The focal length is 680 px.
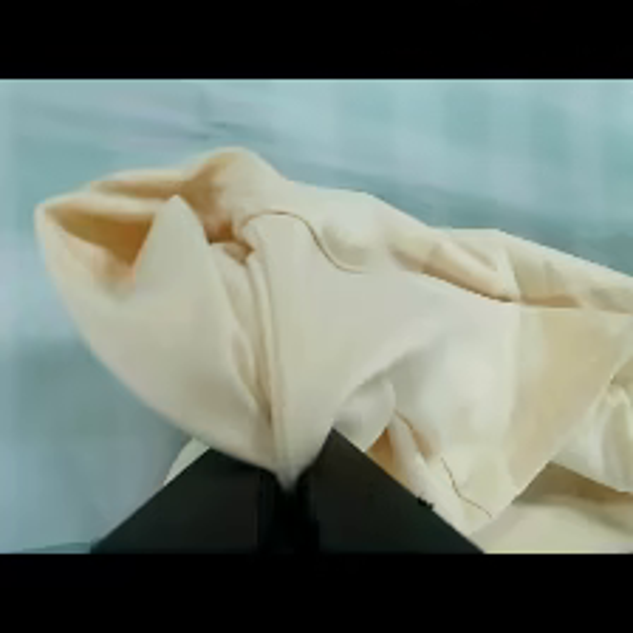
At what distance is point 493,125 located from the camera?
1.330ft

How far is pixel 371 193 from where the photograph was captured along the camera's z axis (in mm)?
352

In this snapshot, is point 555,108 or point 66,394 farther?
point 555,108

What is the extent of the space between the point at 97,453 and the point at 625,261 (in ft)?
1.25

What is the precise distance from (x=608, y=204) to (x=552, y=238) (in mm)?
68

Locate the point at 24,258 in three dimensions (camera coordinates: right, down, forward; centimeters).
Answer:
(-10.2, -2.6, 25.6)

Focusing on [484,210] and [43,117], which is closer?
[43,117]

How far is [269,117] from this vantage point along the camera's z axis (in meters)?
0.32

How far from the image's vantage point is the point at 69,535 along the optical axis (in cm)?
25.6

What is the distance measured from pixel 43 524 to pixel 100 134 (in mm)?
154

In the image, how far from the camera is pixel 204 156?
297 mm

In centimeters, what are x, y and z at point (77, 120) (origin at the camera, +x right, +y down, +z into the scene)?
(-8.7, -8.3, 27.2)

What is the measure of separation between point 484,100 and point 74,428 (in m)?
0.30

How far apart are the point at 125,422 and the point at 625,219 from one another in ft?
1.24

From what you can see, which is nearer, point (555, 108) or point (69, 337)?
point (69, 337)

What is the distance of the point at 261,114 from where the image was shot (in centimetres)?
31.9

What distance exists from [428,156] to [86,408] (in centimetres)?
22.9

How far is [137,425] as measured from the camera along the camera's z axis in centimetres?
27.4

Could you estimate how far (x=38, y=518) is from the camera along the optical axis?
251mm

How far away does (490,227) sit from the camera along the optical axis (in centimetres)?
39.9

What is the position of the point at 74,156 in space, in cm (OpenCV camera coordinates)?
(-8.7, -6.8, 27.0)
